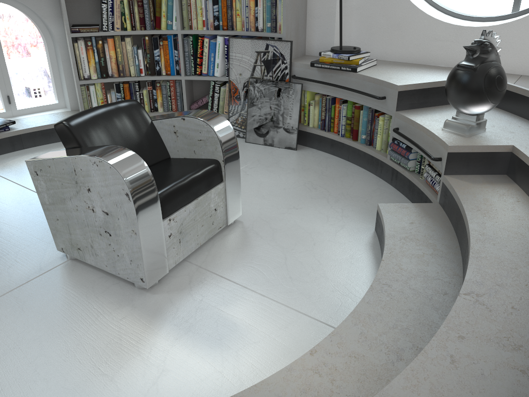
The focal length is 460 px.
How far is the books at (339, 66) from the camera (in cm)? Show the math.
Opposite edges: (310, 65), (375, 65)
Physical size ≈ 50.6 cm
Size in the image = 375 − 310 = 65 px
Distance from the camera = focal length × physical size / size in the image = 460 × 50.6 / 65 = 358.1 cm
